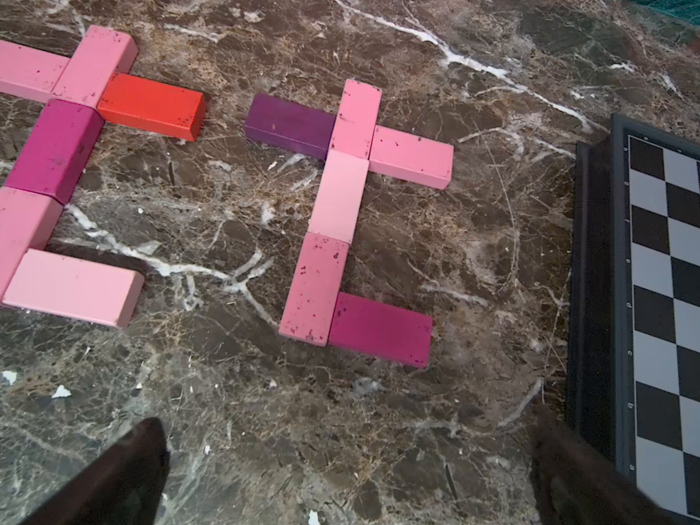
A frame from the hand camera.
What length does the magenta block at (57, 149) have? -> 58 mm.
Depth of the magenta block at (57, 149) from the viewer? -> 222 mm.
